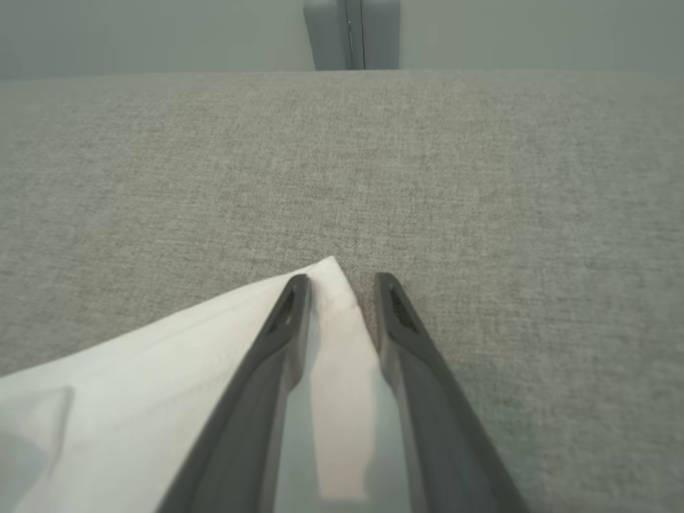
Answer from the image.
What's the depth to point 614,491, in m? 0.074
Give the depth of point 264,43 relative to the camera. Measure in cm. 41.8
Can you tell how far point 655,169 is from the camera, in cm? 11.1
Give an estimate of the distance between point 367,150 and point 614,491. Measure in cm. 11.0
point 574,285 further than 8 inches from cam No.
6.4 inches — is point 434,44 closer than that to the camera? No.
